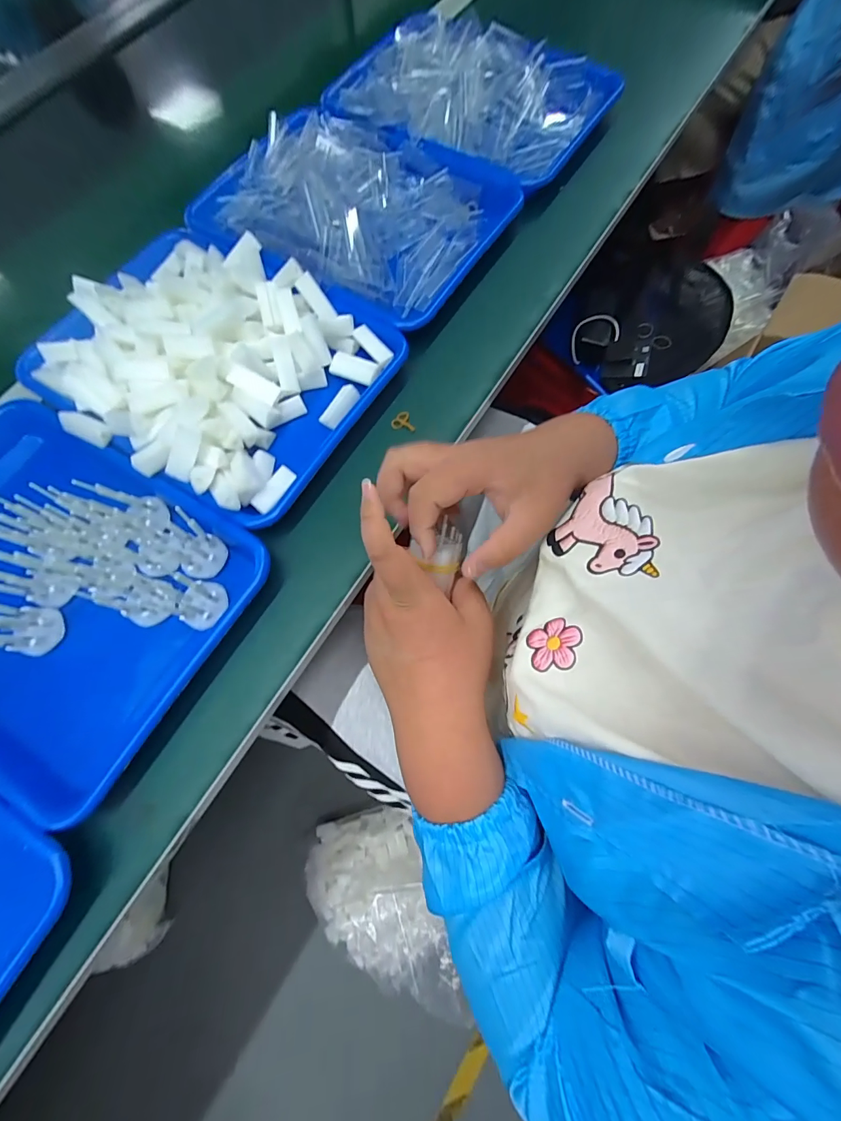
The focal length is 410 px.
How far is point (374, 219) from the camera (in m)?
0.43
